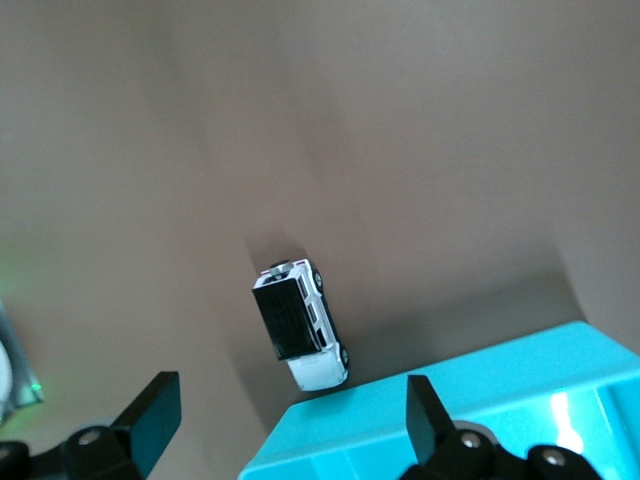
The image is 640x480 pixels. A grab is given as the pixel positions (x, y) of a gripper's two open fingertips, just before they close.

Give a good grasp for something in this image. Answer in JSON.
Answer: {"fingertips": [[265, 339], [345, 314]]}

